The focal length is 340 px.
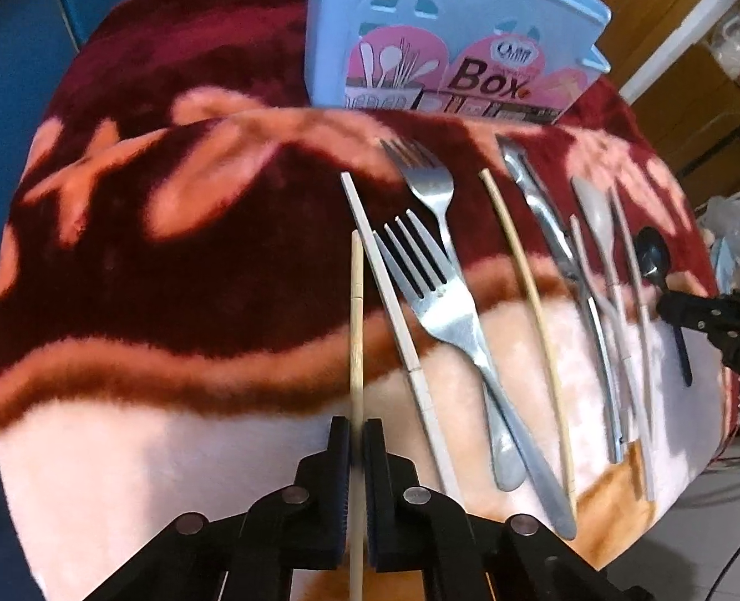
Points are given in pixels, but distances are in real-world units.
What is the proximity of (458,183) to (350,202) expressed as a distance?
0.190 ft

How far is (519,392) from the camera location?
0.136 m

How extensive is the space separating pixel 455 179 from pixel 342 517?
0.509ft

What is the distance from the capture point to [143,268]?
123 mm

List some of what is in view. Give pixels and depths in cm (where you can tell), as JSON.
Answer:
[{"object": "blanket", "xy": [173, 293], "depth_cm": 12.2}, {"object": "blue utensil box", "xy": [450, 31]}, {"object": "yellowish chopstick", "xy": [536, 307], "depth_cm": 14.6}, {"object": "pale wooden chopstick", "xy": [356, 315], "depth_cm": 13.2}, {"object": "white chopstick", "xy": [395, 320], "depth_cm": 13.3}]

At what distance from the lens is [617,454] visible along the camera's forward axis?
13.1 cm

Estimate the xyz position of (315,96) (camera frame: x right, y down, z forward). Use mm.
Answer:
(-30, -119, 172)

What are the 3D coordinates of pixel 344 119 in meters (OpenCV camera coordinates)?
(-0.013, -0.097, 0.165)

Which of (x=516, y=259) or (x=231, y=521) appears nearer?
(x=231, y=521)

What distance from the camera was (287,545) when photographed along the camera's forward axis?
0.191 ft

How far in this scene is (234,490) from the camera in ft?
0.344

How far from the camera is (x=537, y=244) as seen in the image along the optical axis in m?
0.161

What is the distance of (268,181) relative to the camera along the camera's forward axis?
5.67 inches

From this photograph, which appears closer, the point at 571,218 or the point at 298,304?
the point at 298,304

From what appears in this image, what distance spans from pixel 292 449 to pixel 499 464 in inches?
3.34

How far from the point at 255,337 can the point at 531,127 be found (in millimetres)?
219

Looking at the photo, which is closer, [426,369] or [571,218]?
[426,369]

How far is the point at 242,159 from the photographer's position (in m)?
0.145
